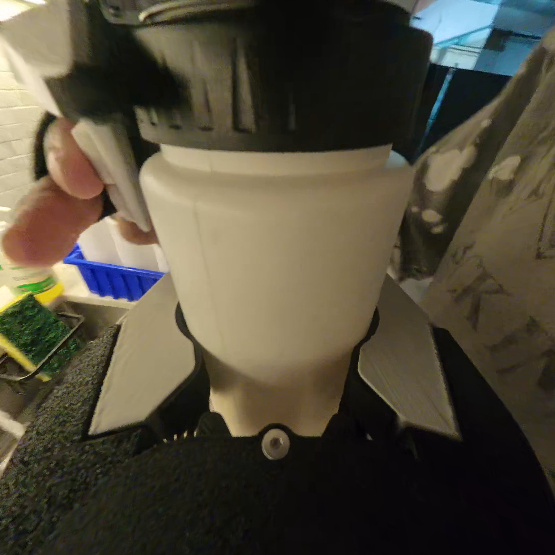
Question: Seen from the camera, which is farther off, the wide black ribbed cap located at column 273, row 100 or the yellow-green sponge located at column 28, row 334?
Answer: The yellow-green sponge

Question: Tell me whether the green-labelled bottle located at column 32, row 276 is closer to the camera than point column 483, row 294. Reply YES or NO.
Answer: NO

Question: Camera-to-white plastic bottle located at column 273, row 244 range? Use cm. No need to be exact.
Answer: 5 centimeters

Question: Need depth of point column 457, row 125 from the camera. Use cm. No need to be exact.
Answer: 243 centimeters

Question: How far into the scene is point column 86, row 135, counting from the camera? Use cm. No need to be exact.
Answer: 8 centimeters

